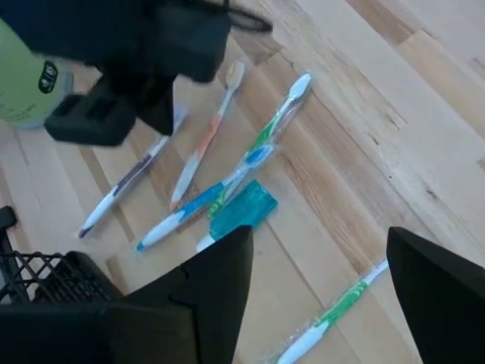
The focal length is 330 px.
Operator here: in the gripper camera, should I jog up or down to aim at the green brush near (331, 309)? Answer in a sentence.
Judging by the wrist camera, the tool tip reaches alignment with the green brush near (331, 309) by moving down.
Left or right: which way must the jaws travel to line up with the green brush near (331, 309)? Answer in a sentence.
Relative to the end effector, the green brush near (331, 309) falls on the right.
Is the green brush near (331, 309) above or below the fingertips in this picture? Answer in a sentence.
In the picture, the green brush near (331, 309) is below the fingertips.
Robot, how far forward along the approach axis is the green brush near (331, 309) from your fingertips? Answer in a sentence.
To be level with the green brush near (331, 309), the gripper must still advance 14.6 cm.
